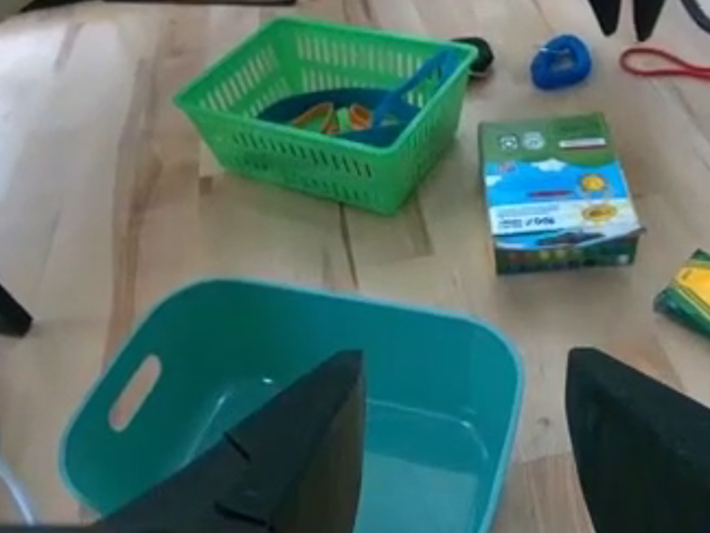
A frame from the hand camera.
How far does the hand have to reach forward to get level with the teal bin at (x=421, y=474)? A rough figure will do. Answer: 0.14 meters
